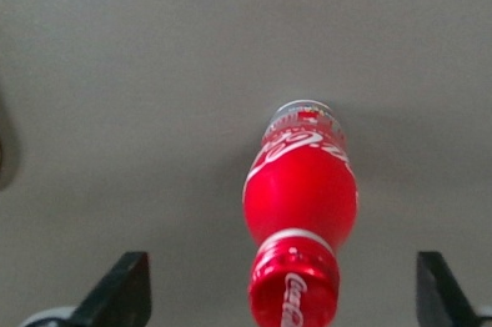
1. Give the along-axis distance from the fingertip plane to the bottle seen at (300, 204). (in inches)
1.0 in.
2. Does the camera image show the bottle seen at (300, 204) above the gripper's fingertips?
Yes.
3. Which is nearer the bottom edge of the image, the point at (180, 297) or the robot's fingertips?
The point at (180, 297).
